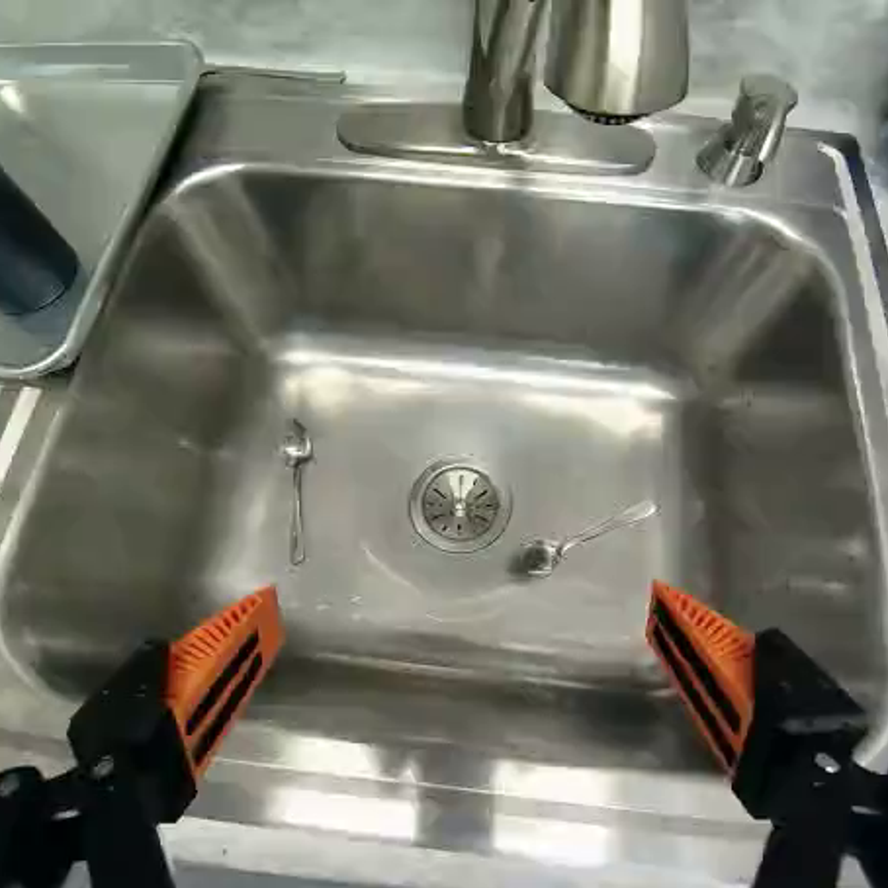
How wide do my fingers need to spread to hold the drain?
4.2 inches.
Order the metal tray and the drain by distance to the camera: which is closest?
The metal tray.
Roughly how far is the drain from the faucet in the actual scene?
14.2 inches.
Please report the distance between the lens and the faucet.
12.1 inches.
